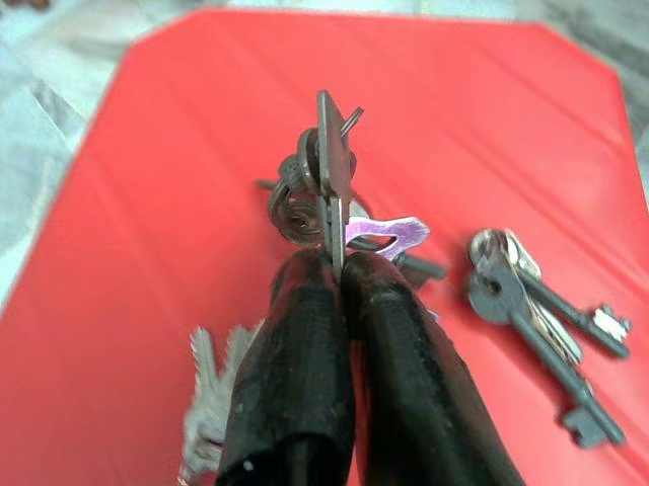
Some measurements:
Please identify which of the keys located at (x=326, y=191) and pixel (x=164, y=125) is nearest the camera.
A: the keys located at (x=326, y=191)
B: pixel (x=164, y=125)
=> A
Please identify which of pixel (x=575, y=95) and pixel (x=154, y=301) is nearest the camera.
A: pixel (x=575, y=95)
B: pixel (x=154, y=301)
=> B
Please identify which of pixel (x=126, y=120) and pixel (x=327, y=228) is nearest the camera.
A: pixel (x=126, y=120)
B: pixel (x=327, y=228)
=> B
